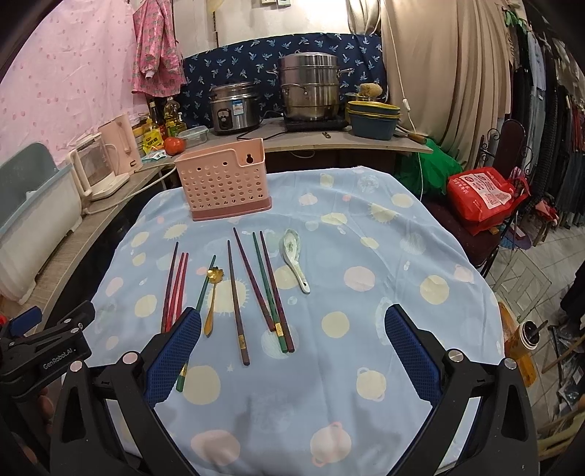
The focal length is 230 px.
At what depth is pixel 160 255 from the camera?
1.299ft

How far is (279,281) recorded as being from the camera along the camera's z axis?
13.10 inches

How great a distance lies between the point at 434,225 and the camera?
0.353m

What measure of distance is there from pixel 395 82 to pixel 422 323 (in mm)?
1207

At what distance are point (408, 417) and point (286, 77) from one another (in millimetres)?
1102

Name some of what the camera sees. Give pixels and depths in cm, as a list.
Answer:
- blue spotted cloth (365, 256): 34.6 cm
- red bag (482, 193): 73.2 cm
- white ceramic spoon (295, 260): 36.1 cm
- pink perforated utensil holder (224, 181): 43.2 cm
- gold flower spoon (212, 293): 32.4 cm

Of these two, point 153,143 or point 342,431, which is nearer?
point 342,431

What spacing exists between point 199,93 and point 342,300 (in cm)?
140.5

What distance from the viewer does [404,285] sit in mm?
294

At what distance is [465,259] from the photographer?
0.288 metres

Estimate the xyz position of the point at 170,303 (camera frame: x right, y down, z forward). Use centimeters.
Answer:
(-19.4, 9.0, 30.9)

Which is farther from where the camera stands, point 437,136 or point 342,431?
point 437,136

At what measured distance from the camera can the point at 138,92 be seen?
2.578ft

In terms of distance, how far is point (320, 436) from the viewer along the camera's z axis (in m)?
0.166

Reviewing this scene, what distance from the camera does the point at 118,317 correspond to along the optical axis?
283 millimetres

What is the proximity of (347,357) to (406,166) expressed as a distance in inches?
37.59

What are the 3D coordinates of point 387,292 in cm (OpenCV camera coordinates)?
(13.0, 6.4, 29.3)
